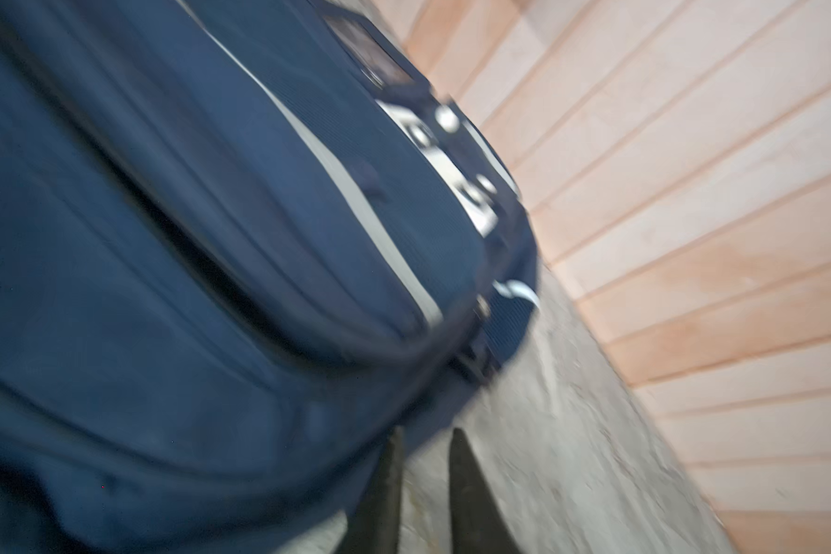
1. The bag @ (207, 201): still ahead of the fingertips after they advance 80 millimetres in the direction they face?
No.
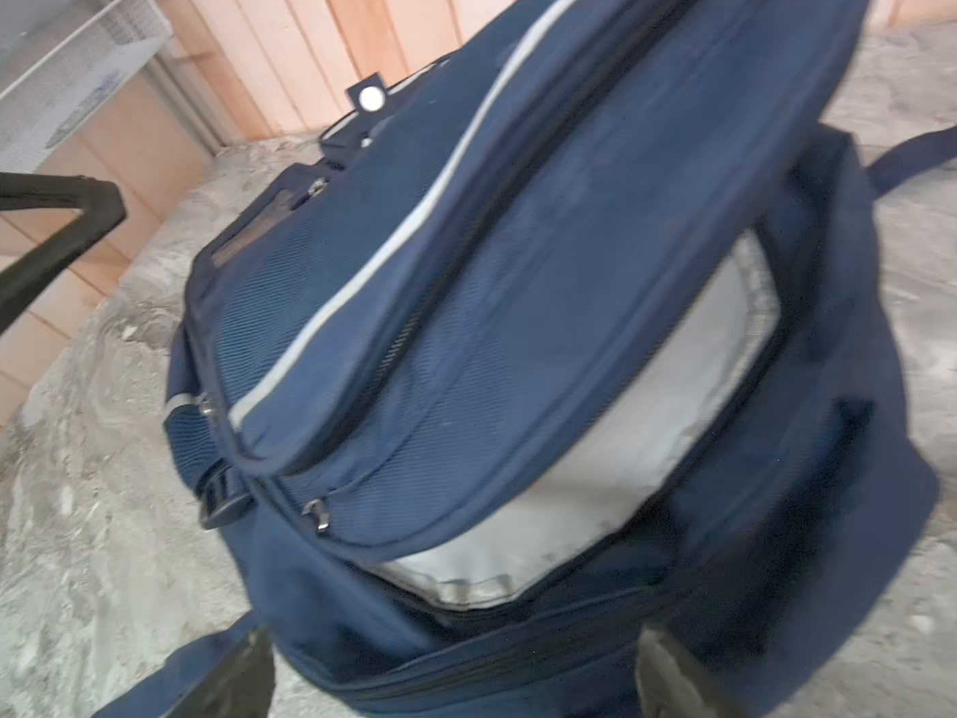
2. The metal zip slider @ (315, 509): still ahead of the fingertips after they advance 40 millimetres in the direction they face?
Yes.
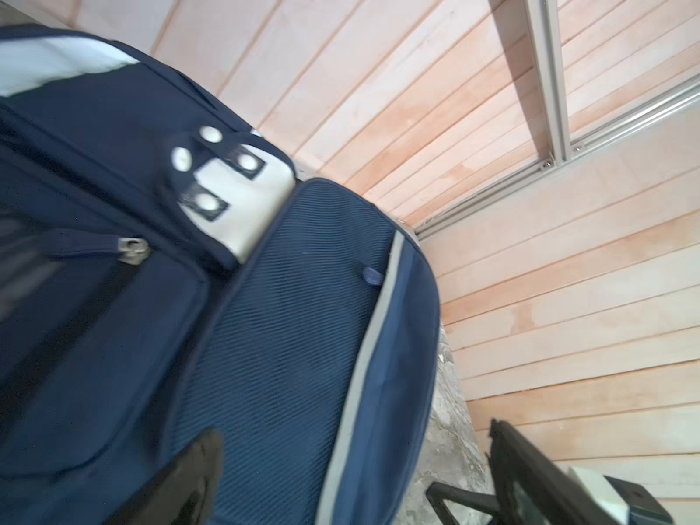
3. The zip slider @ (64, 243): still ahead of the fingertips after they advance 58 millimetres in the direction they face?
Yes.
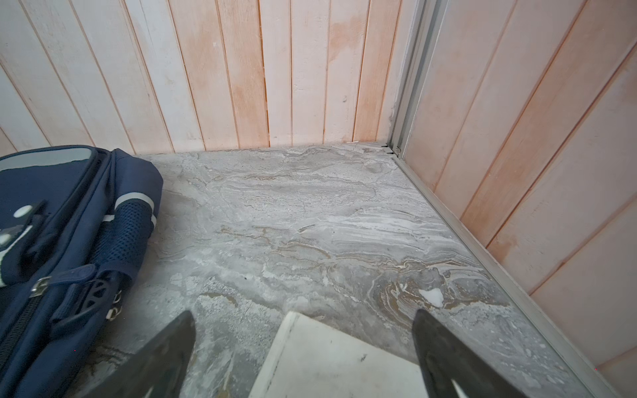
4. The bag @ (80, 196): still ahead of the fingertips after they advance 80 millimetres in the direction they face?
Yes.
